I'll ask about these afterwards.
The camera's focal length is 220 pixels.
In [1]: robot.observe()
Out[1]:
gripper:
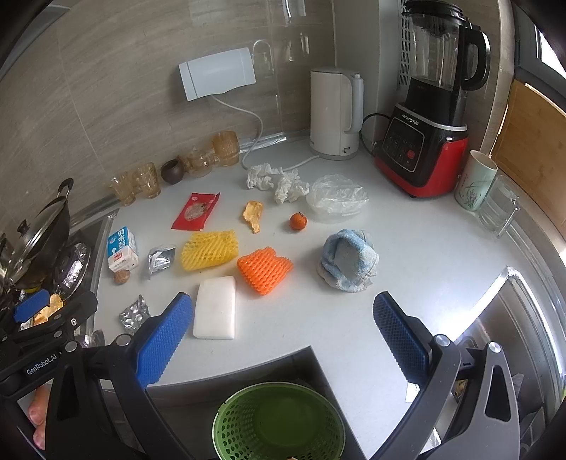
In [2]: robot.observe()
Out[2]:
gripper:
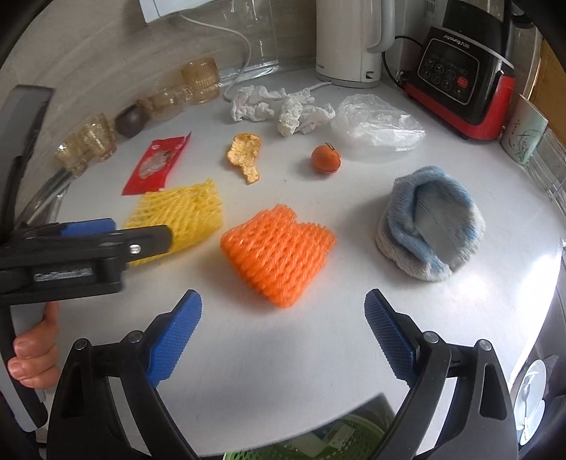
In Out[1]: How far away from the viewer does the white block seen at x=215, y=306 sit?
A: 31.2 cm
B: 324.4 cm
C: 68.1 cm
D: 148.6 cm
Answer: A: 31.2 cm
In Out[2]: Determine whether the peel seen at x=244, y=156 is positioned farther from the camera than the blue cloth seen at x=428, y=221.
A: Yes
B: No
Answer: A: Yes
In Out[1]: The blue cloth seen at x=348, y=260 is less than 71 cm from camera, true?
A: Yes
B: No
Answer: A: Yes
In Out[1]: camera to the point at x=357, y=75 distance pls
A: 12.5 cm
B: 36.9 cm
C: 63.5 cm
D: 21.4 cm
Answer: B: 36.9 cm
